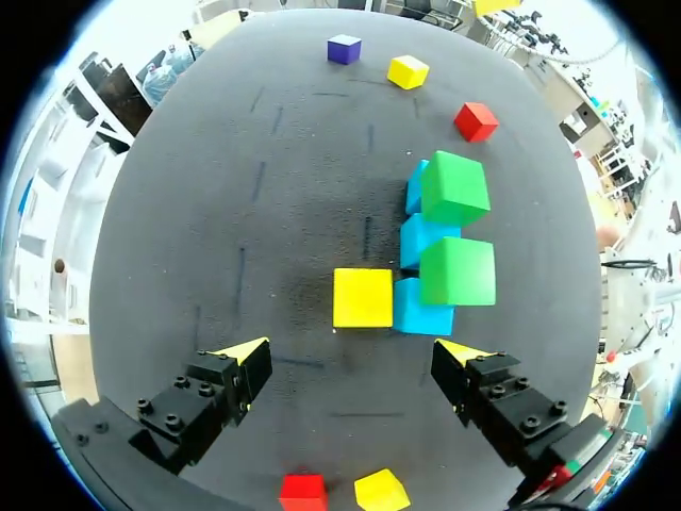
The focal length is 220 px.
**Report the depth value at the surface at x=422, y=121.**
178 mm

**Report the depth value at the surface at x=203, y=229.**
142 mm

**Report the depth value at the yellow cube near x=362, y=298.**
112 mm

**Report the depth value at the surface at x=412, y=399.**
131 mm

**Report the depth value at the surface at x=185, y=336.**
125 mm

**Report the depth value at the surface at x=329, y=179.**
157 mm

